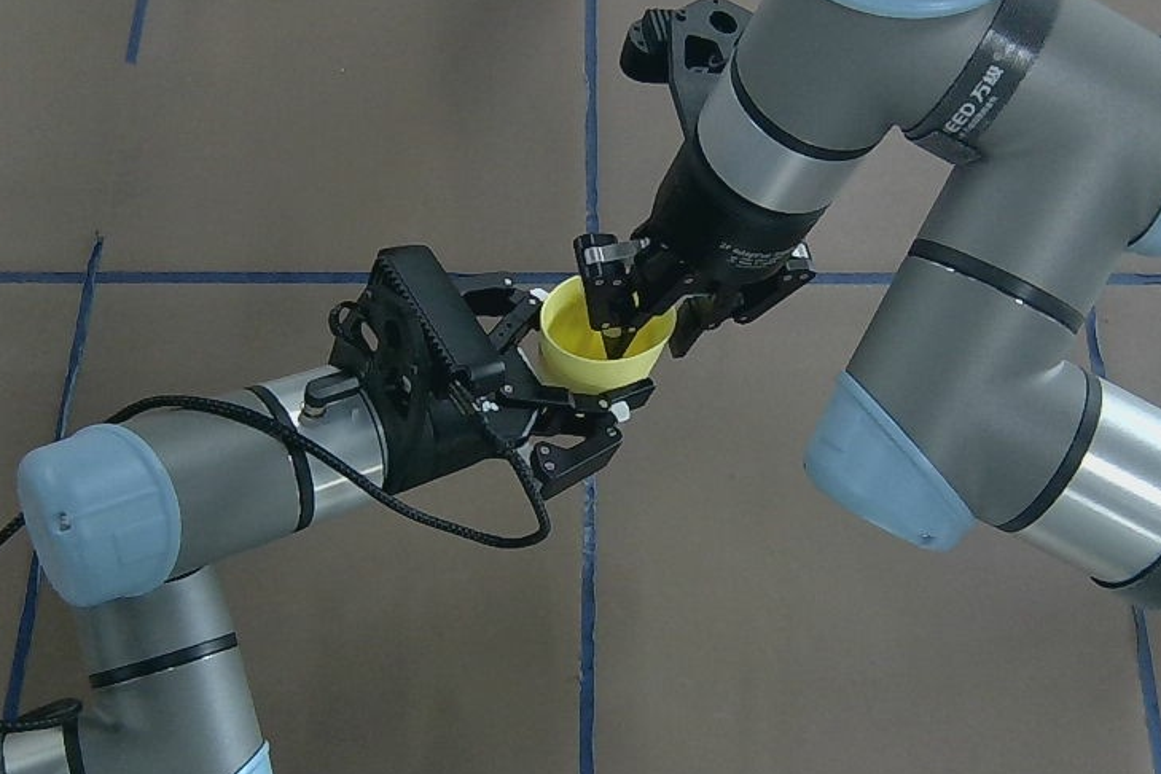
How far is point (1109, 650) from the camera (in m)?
0.794
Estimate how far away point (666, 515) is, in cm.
82.7
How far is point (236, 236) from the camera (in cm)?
90.5
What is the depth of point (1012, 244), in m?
0.425
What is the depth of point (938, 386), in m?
0.433
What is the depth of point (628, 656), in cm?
79.1
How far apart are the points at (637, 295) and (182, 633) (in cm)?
29.5
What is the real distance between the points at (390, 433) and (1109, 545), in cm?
32.8
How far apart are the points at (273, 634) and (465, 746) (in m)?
0.160
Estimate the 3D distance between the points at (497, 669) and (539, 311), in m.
0.283
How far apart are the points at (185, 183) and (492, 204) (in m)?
0.257
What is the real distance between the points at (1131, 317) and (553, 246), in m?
0.466
